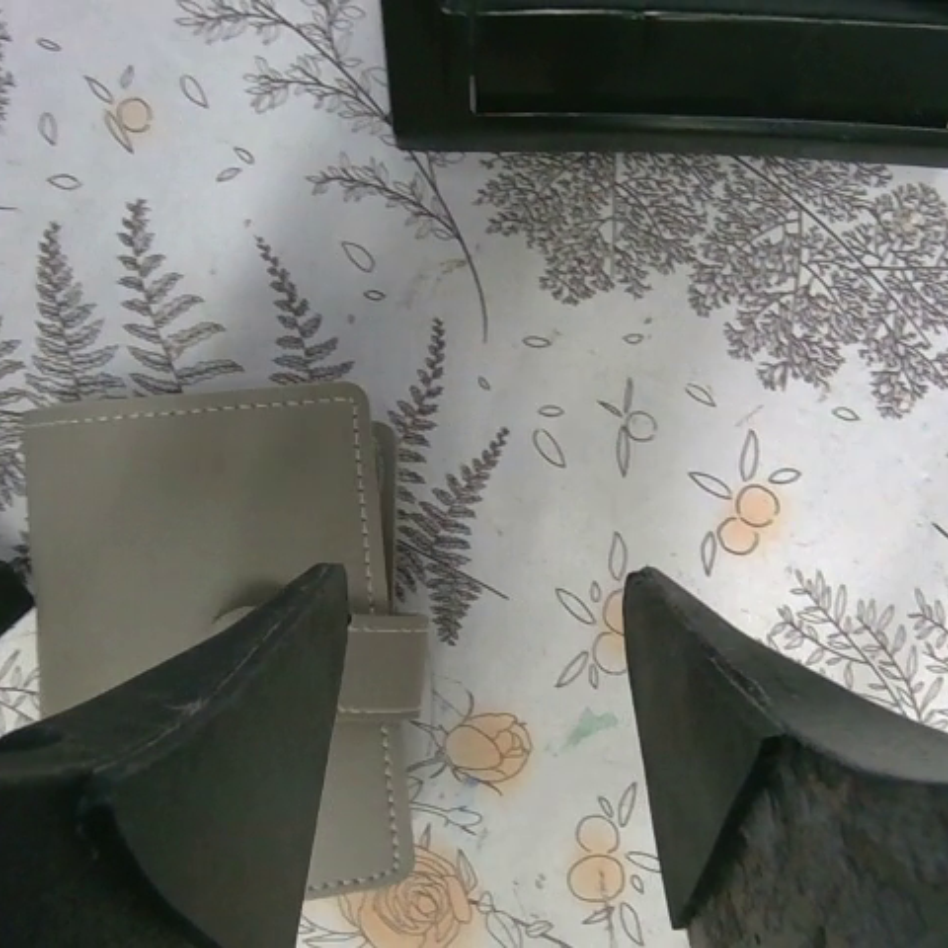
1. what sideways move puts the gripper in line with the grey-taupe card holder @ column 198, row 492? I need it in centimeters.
5.6 left
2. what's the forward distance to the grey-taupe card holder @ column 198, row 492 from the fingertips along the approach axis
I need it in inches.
0.9
